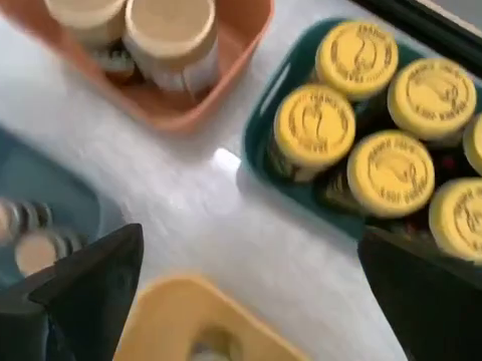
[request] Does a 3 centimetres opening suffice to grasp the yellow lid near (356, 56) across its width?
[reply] No.
